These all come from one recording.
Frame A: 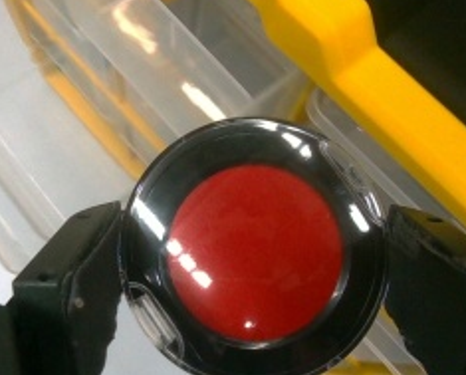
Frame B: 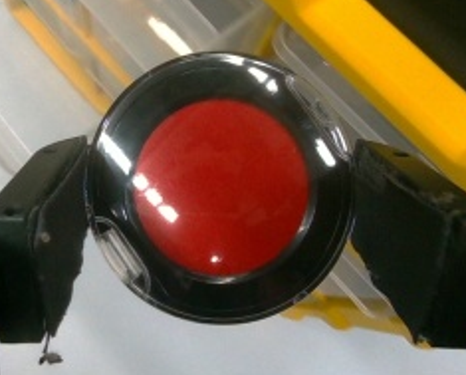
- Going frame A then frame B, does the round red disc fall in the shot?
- no
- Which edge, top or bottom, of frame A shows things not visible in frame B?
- top
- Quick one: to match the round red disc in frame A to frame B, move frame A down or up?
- up
